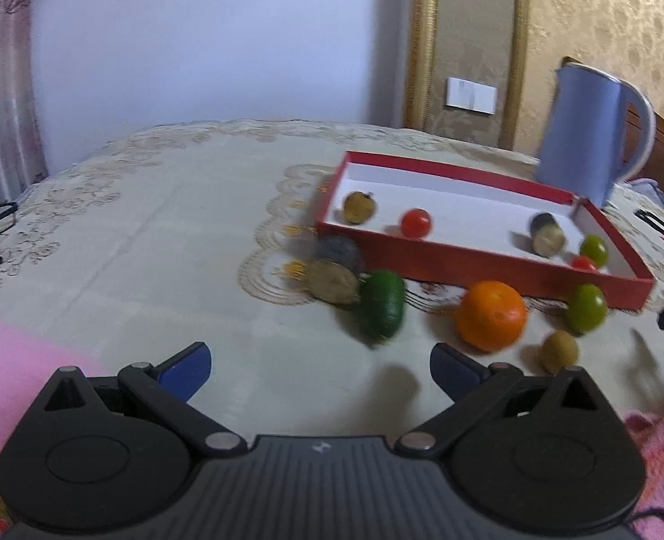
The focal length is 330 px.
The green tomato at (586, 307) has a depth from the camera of 176 millimetres.
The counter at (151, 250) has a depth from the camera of 237 millimetres.
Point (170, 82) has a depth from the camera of 773 millimetres.
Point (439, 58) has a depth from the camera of 761 millimetres.
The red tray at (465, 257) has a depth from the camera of 207 millimetres.
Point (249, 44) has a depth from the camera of 757 millimetres.
